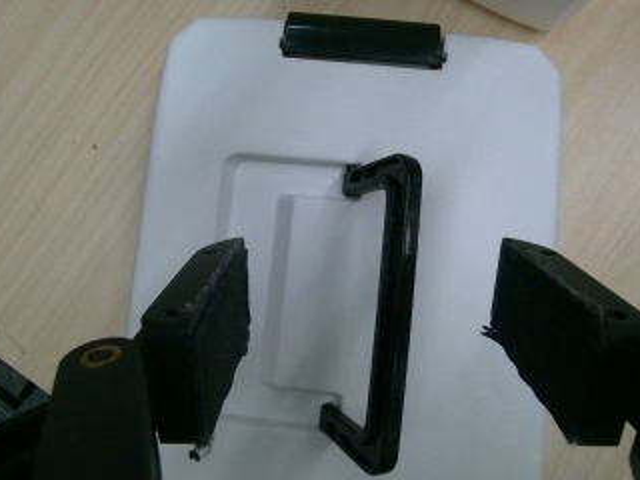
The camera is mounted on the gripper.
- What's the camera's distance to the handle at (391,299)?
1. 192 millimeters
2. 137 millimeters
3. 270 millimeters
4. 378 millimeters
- 2. 137 millimeters
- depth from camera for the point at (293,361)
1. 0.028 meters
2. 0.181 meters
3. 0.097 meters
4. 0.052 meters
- 2. 0.181 meters
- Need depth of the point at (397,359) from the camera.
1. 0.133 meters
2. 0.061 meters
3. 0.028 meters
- 1. 0.133 meters
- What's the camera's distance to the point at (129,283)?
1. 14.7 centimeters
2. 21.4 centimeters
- 2. 21.4 centimeters
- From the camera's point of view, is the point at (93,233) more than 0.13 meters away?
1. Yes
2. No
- 1. Yes
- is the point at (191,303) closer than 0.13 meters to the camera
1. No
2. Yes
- 2. Yes
